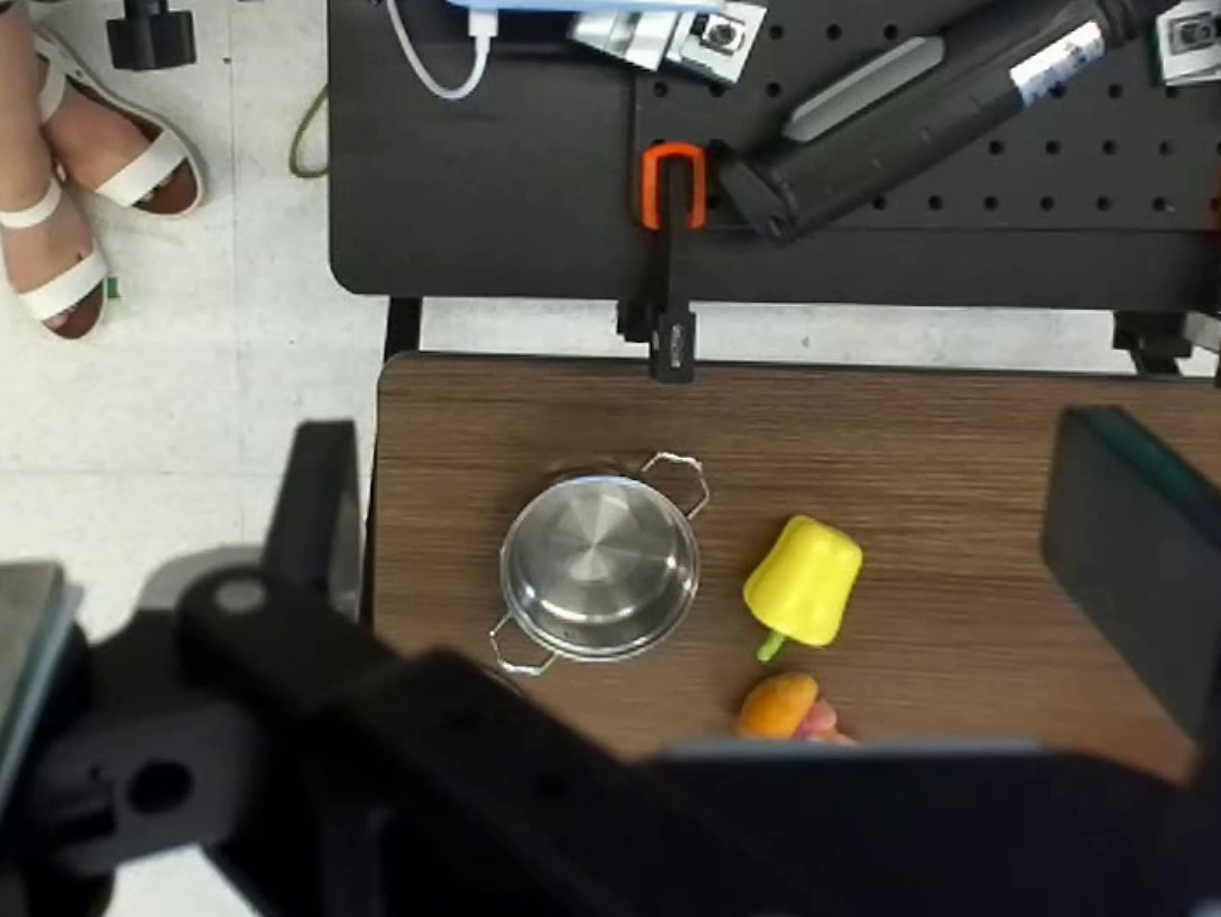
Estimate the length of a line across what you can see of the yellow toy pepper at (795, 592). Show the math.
Actual span: about 4.9 cm
Endpoints: (749, 576), (844, 610)
Span in pixels = sqrt((844 - 749)^2 + (610 - 576)^2) = 101 px
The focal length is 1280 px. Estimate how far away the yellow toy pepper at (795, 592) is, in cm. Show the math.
Distance = focal length * actual span / span in pixels = 1280 * 4.9 / 101 = 62.1 cm
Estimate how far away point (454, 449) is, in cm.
67.6
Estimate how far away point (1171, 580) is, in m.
0.130
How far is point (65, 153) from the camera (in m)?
1.274
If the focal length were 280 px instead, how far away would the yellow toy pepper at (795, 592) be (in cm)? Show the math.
Distance = focal length * actual span / span in pixels = 280 * 4.9 / 101 = 13.6 cm
